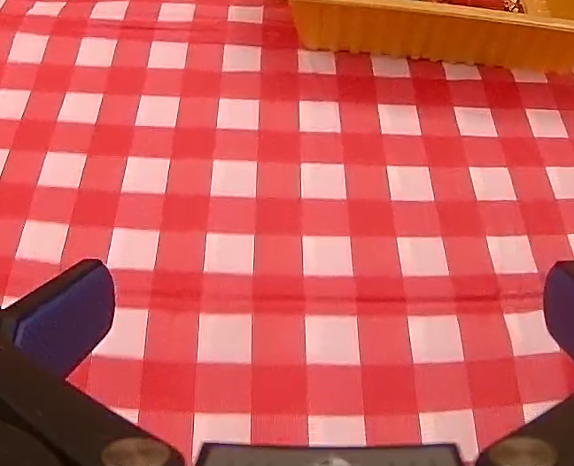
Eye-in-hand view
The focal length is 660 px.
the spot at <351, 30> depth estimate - 454 mm.
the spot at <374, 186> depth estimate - 409 mm.
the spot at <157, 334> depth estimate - 343 mm.
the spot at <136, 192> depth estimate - 398 mm.
